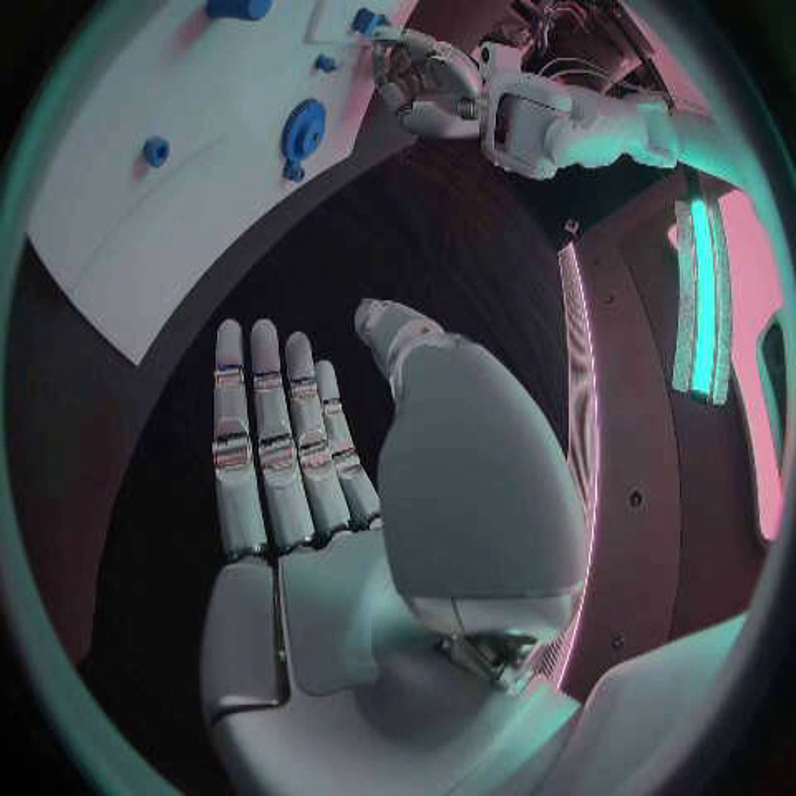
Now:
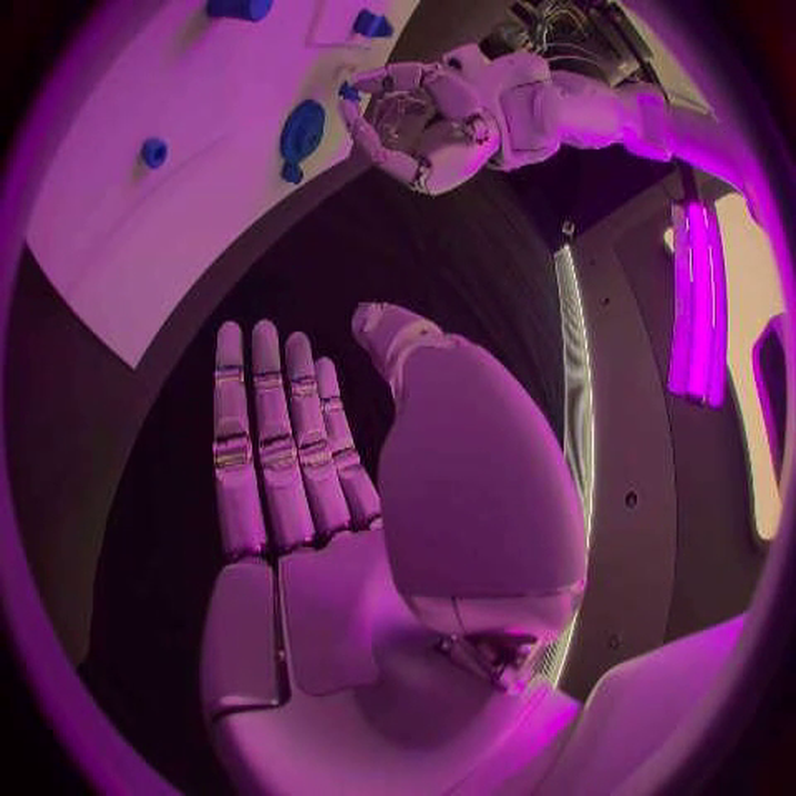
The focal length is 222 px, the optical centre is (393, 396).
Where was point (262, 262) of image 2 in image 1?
[264, 262]
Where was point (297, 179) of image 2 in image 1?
[298, 178]
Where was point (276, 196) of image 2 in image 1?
[277, 195]
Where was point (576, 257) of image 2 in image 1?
[579, 257]
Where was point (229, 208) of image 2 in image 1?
[230, 206]
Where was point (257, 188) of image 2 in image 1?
[258, 186]
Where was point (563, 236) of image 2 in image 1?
[566, 235]
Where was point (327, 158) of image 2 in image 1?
[328, 157]
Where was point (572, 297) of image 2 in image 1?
[577, 297]
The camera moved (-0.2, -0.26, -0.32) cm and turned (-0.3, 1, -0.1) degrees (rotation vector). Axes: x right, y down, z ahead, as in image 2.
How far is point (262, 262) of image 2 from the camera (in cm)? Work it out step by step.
In image 1: (264, 262)
Lens distortion: too large to triangulate
Depth ≈ 28.1 cm
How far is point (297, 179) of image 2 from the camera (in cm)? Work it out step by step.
In image 1: (298, 178)
Lens distortion: too large to triangulate
Depth ≈ 20.0 cm
